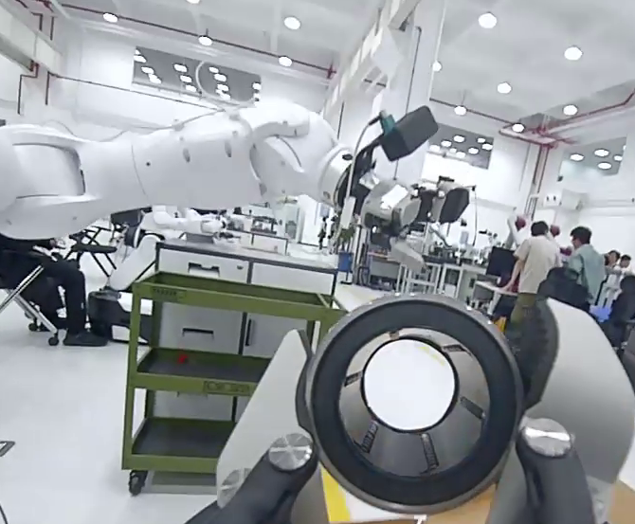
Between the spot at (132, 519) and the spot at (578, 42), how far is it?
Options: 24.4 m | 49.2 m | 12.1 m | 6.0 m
6.0 m

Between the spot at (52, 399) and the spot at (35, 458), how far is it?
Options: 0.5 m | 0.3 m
0.5 m

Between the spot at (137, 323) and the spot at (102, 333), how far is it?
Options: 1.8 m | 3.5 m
1.8 m

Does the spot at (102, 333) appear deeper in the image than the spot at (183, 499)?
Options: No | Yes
Yes

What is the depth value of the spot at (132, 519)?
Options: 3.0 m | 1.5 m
1.5 m

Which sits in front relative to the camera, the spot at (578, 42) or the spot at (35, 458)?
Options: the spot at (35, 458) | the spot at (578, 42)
the spot at (35, 458)

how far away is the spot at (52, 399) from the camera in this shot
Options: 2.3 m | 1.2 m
2.3 m

